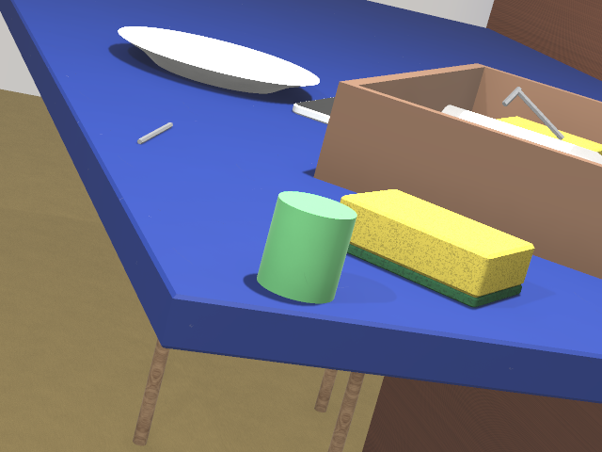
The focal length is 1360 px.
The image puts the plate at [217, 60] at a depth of 1401mm.
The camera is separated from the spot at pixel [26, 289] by 3334mm.
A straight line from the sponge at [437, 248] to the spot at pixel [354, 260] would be 55mm long.
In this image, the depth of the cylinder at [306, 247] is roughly 722mm.
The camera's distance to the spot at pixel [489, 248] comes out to 810mm.
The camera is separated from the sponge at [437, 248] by 810mm.
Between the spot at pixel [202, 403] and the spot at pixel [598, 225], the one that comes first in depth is the spot at pixel [598, 225].
